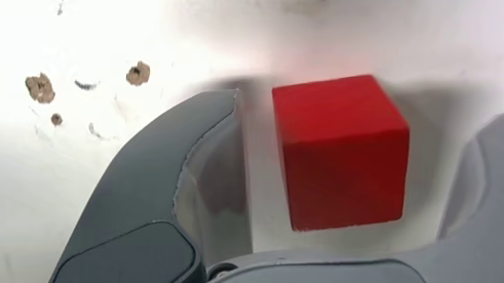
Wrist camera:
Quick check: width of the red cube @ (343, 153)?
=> 1.5 inches.
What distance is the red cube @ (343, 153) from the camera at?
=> 4.9 inches.
